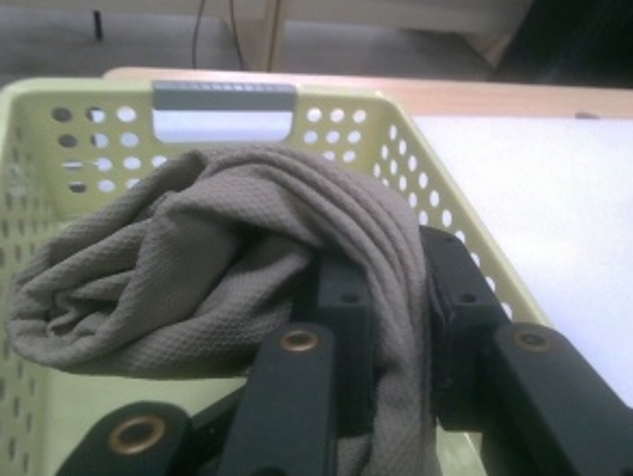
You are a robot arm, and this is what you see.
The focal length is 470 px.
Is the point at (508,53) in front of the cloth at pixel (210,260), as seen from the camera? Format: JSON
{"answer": false}

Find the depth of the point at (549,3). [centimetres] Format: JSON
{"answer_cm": 143.0}

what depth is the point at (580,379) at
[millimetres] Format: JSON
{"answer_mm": 60}

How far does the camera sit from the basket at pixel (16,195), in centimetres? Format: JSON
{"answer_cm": 20.6}

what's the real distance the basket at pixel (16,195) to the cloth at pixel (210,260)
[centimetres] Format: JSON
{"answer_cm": 15.5}

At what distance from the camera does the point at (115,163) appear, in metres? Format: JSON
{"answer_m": 0.267}

